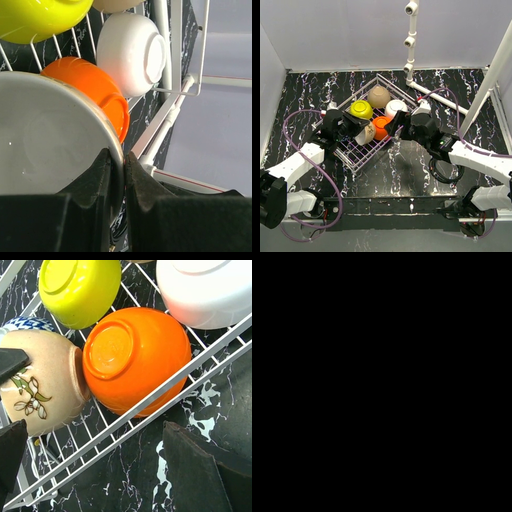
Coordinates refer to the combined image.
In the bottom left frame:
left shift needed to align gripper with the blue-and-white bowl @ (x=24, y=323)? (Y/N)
Y.
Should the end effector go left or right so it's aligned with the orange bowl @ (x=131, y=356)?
Right.
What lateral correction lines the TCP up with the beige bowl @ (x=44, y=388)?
4.6 cm to the left.
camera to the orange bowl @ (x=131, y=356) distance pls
21.2 cm.
